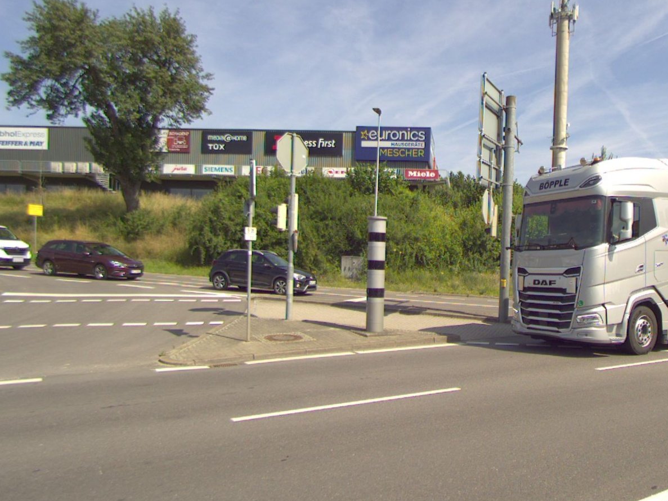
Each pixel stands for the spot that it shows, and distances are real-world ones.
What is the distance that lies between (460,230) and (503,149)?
54.4ft

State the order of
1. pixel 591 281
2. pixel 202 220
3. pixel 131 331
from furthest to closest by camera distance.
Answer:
pixel 202 220 → pixel 131 331 → pixel 591 281

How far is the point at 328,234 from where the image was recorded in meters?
30.5

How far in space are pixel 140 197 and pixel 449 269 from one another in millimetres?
27760

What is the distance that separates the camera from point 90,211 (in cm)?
4350

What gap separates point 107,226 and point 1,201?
691 inches

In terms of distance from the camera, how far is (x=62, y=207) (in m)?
43.5

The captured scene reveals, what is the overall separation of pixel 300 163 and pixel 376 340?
5.10 meters

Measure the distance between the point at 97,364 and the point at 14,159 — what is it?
58776mm

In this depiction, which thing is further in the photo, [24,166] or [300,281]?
[24,166]

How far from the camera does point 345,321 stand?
13.5 metres

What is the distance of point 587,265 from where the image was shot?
10137 millimetres

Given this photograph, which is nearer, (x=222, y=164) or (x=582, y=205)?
(x=582, y=205)

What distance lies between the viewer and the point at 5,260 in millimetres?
27084

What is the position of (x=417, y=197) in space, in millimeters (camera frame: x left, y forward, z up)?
(-5121, 33464, 3098)

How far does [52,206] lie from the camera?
43.3 m

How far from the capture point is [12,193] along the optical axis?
163 ft

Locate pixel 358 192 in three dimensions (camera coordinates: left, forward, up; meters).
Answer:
(-1.48, 32.20, 3.17)

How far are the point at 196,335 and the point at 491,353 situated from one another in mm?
5793

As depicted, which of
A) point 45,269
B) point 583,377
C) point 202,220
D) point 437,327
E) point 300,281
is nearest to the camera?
point 583,377

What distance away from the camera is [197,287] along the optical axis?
20746 millimetres

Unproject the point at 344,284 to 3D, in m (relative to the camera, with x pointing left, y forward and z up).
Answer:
(-0.56, 26.74, -1.57)

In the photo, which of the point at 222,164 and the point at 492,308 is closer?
the point at 492,308
